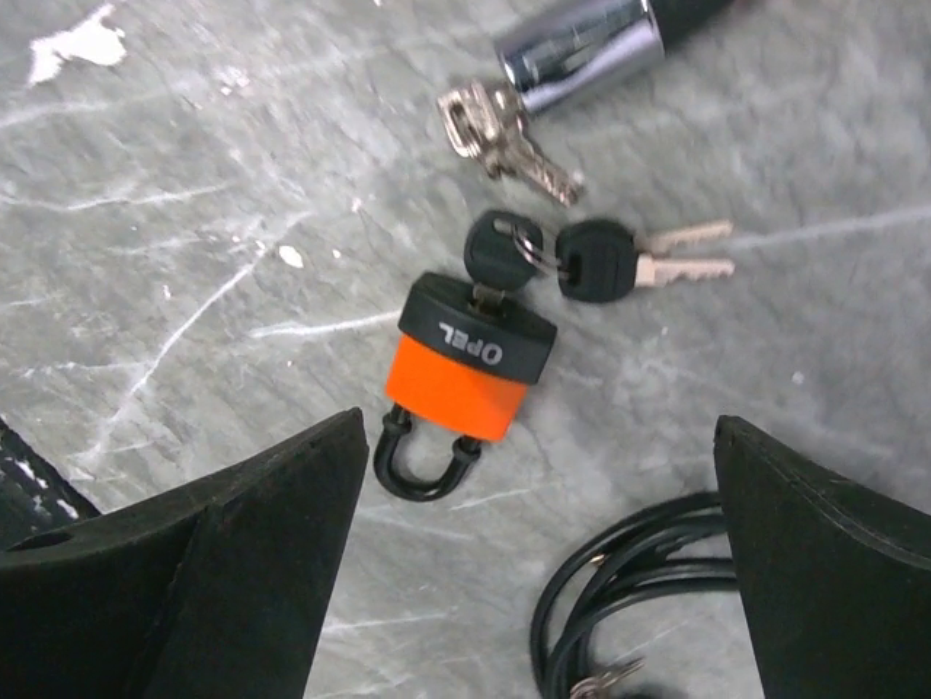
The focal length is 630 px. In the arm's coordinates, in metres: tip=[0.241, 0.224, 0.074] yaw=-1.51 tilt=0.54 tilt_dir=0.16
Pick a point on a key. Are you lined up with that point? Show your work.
Key: pixel (611, 261)
Going straight down, the gripper lands at: (553, 355)
Offset right in the picture ≈ 0.018 m
Offset up in the picture ≈ 0.029 m
Picture right, in the arm's axes = (cos(yaw), sin(yaw)) = (cos(-1.51), sin(-1.51)) = (0.061, -0.998)
Picture up, in the arm's axes = (-sin(yaw), cos(yaw)) = (0.998, 0.061)
Move = offset right × picture right + offset up × picture up = 0.018 × (0.061, -0.998) + 0.029 × (0.998, 0.061) = (0.030, -0.016) m
New position = tip + move = (0.241, 0.224) + (0.030, -0.016) = (0.271, 0.208) m
Length of the move = √(0.030² + (-0.016)²) = 0.034 m
Lined up (within 0.02 m)? 0.034 ≥ 0.02, so no
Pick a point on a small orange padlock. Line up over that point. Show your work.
Small orange padlock: pixel (474, 348)
Going straight down, the gripper lands at: (553, 355)
Offset right in the picture ≈ -0.022 m
Offset up in the picture ≈ 0.004 m
Picture right, in the arm's axes = (cos(yaw), sin(yaw)) = (cos(-1.51), sin(-1.51)) = (0.061, -0.998)
Picture up, in the arm's axes = (-sin(yaw), cos(yaw)) = (0.998, 0.061)
Move = offset right × picture right + offset up × picture up = -0.022 × (0.061, -0.998) + 0.004 × (0.998, 0.061) = (0.003, 0.022) m
New position = tip + move = (0.241, 0.224) + (0.003, 0.022) = (0.244, 0.246) m
Length of the move = √(0.003² + 0.022²) = 0.022 m
Lined up already (within 0.02 m)? 0.022 ≥ 0.02, so no
